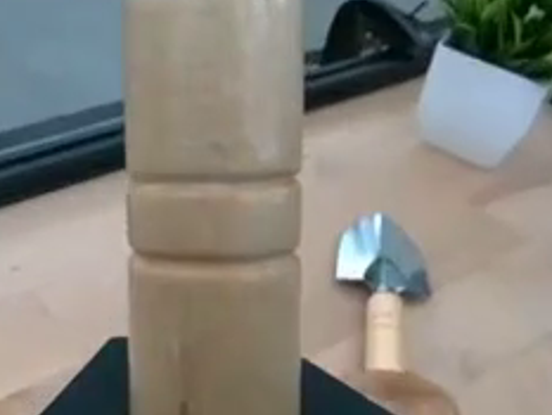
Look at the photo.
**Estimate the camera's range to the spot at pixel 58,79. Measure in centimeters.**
210.9

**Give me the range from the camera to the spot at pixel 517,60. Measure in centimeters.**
47.0

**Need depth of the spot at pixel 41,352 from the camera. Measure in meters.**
0.322

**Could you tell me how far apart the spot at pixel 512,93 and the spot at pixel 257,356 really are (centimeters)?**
43.4

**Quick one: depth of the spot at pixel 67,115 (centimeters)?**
196.7

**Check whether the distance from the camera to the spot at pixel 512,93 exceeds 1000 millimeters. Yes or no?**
no

